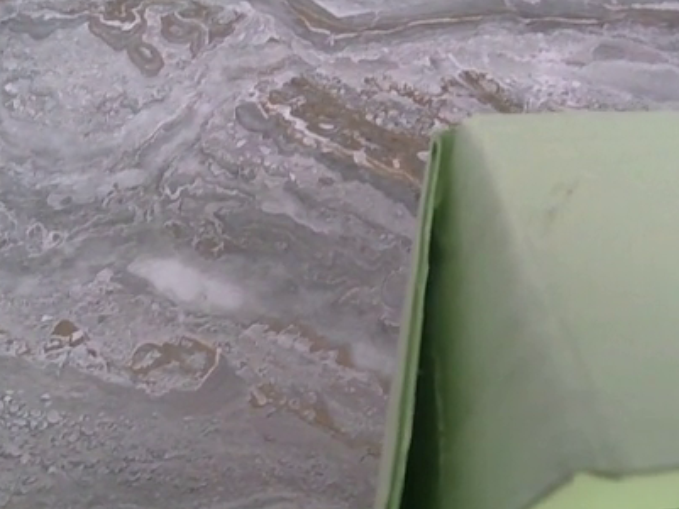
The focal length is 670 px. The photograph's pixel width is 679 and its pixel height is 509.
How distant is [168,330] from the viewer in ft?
0.595

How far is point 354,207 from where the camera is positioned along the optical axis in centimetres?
21.4

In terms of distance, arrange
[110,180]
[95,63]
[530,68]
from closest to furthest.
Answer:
1. [110,180]
2. [95,63]
3. [530,68]

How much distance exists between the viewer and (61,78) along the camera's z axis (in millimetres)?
238

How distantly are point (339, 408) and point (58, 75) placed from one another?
0.155 m

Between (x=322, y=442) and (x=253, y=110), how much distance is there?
0.123m

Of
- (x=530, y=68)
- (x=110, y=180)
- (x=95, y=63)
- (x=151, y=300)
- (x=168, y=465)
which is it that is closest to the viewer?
(x=168, y=465)

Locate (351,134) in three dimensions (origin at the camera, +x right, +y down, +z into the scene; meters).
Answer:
(0.004, -0.041, 0.234)

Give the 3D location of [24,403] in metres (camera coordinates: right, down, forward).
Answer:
(-0.077, 0.037, 0.166)

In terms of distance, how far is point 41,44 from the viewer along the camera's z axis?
0.248m

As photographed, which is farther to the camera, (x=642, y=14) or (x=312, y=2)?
(x=642, y=14)

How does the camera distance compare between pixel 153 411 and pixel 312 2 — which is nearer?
pixel 153 411

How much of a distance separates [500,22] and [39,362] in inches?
8.74

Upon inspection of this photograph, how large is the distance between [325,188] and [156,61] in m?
0.083

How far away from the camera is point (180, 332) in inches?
7.14

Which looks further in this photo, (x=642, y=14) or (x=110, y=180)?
(x=642, y=14)

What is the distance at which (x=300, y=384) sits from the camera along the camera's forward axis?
0.571 ft

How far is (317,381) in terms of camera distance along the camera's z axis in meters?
0.175

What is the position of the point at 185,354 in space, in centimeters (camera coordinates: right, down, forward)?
(-4.0, 2.7, 17.7)

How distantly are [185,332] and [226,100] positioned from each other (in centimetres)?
9.4

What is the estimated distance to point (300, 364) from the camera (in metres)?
0.178

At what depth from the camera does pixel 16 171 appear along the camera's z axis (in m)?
0.211

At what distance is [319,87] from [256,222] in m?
0.068
